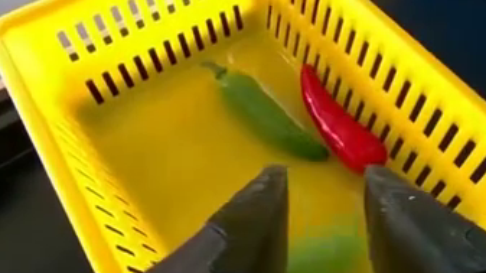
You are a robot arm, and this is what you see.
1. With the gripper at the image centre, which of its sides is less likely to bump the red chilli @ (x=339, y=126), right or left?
Left
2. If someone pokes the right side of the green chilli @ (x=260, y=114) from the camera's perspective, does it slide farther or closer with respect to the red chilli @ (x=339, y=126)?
Farther
